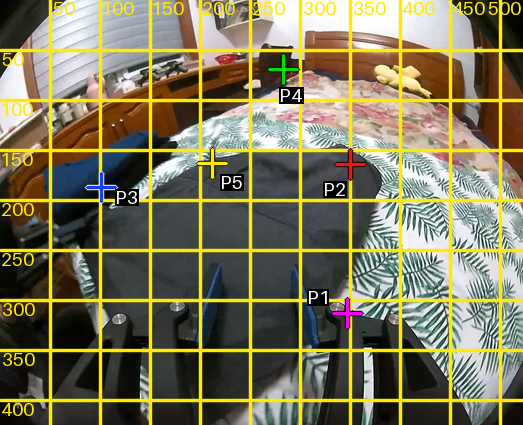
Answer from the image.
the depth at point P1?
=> 0.071 m
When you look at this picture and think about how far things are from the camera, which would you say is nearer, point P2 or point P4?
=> point P2
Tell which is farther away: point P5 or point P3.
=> point P3
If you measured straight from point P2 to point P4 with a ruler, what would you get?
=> 1.453 m
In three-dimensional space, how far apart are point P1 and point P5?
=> 0.249 m
